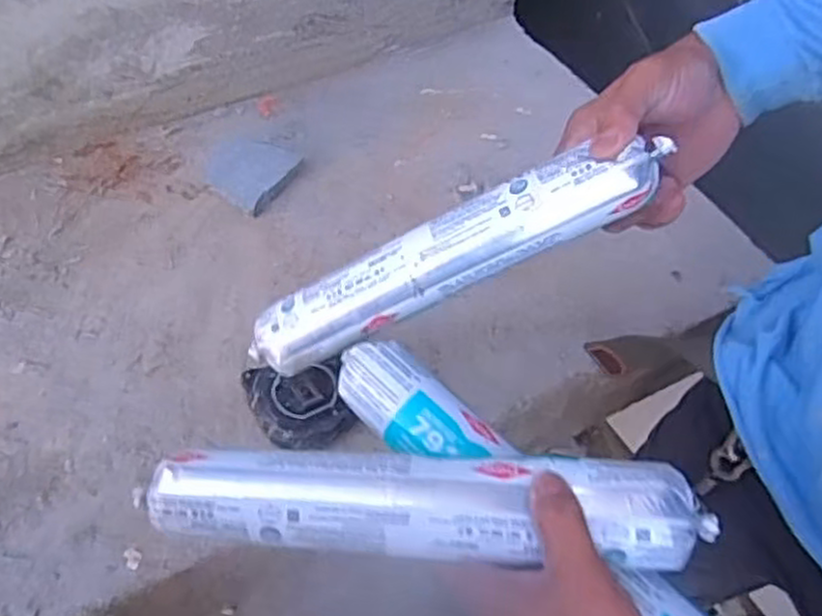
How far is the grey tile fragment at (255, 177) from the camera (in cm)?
77.3
